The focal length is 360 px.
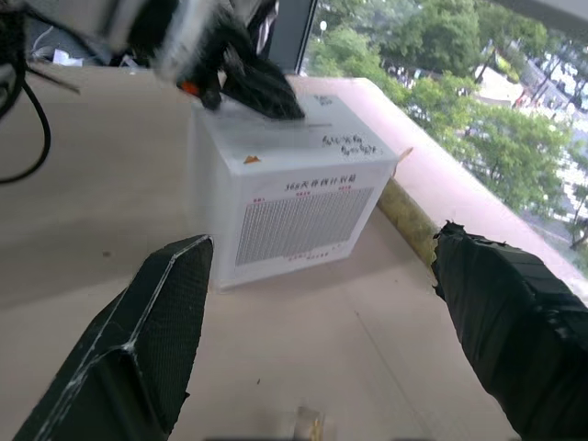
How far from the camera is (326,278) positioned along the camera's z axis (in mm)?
399

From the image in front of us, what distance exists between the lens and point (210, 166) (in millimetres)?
323

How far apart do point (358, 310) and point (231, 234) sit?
0.521 feet

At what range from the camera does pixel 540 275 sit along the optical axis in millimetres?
71

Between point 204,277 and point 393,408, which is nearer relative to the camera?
point 204,277

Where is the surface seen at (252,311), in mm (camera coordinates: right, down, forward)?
(-35, 91, 343)

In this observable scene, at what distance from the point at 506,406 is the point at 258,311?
0.288 meters

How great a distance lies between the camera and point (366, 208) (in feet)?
1.264

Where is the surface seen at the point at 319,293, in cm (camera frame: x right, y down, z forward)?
(3.2, 8.2, 38.2)

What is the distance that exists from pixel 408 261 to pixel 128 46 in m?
0.373

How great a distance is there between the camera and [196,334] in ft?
0.290

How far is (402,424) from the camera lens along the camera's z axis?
302 mm

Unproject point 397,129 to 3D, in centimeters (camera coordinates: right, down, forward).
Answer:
(21.9, -17.6, 73.2)

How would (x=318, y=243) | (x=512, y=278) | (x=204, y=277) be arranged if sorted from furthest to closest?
1. (x=318, y=243)
2. (x=204, y=277)
3. (x=512, y=278)

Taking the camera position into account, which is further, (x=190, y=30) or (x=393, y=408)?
(x=393, y=408)

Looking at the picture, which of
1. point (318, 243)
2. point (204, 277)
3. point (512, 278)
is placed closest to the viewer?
point (512, 278)

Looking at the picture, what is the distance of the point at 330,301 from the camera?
0.377 meters

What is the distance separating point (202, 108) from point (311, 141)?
0.339ft

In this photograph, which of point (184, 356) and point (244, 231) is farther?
point (244, 231)

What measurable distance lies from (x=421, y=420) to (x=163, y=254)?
319 millimetres

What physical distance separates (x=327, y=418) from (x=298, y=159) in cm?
21.4

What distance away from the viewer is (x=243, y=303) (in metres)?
0.347

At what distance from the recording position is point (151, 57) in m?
0.256
